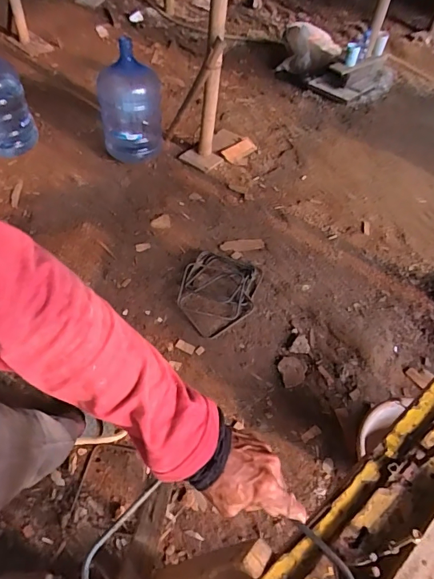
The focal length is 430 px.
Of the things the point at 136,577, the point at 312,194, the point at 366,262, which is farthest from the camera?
the point at 312,194

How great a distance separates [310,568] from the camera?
42.1cm

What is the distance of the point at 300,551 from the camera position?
0.43 metres

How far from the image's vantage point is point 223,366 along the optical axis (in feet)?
4.74

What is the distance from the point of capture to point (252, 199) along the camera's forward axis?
1.99 metres

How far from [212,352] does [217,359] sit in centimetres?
2.9

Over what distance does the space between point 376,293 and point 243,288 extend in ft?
1.68

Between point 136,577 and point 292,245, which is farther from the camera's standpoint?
point 292,245

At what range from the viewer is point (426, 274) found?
169.5cm

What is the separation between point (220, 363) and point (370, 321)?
56.7cm

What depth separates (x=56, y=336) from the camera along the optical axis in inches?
12.87

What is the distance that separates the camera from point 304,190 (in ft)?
6.57

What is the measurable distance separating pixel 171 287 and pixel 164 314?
4.26 inches

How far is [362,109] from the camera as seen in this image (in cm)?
258.4

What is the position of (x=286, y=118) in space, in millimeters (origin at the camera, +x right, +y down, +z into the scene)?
(413, -1019, 2541)

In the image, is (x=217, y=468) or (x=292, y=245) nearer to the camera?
(x=217, y=468)

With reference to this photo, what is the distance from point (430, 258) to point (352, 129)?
1209mm

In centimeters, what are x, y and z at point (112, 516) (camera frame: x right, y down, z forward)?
(-29.2, 63.7, 119.6)

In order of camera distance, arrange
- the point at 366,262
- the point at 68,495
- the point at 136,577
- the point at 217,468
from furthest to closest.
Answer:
the point at 366,262
the point at 68,495
the point at 136,577
the point at 217,468

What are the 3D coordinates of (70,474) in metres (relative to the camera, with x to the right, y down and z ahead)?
(-0.425, 0.536, 1.239)

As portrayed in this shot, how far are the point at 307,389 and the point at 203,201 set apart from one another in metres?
1.00

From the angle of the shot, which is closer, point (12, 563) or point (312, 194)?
point (12, 563)

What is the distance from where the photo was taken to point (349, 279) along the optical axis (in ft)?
5.47
